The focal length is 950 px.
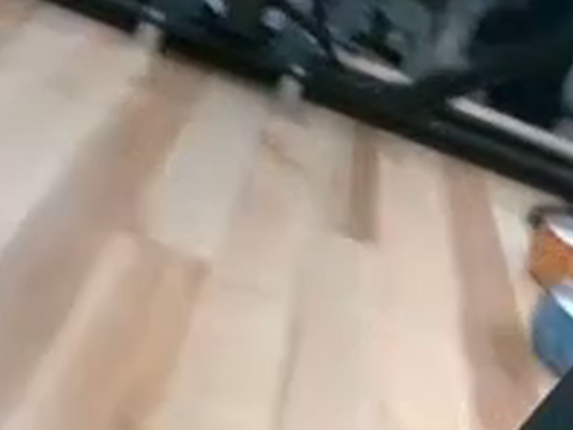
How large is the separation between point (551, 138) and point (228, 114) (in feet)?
1.061

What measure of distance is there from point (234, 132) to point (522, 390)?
300 millimetres

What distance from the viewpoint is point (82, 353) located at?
424 mm

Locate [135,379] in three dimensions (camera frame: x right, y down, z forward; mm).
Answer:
(-59, 69, 421)

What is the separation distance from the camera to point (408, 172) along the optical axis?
754mm

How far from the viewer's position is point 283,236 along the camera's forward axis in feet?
1.910

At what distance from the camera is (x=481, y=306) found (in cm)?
58.2

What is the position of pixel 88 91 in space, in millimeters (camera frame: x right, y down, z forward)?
(-124, -81, 680)

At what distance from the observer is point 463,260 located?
0.639 m

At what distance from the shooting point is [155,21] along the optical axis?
0.807 metres

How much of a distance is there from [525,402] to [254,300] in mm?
153

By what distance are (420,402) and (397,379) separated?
0.019 m

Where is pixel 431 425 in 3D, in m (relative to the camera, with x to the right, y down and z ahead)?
(0.070, 0.102, 0.451)

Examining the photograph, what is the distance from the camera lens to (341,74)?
2.709 ft

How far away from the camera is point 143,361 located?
43.3 centimetres

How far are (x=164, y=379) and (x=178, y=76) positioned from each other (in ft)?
1.251

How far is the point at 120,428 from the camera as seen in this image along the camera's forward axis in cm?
39.1
